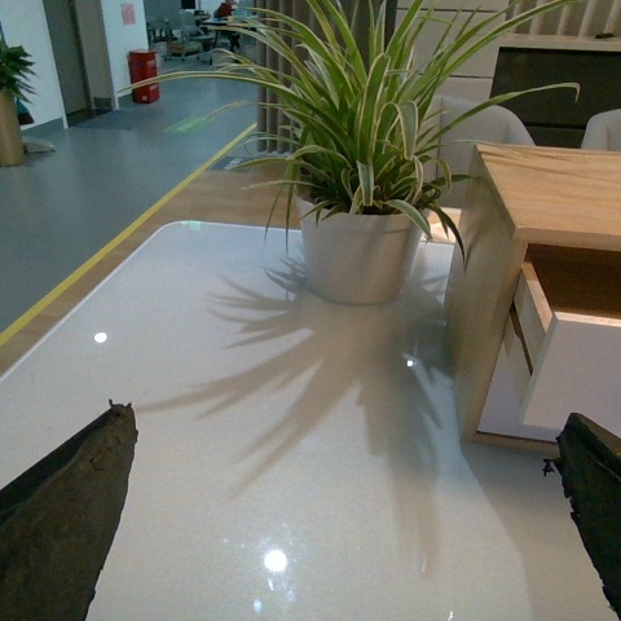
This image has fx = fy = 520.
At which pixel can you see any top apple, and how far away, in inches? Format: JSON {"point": null, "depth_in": null}
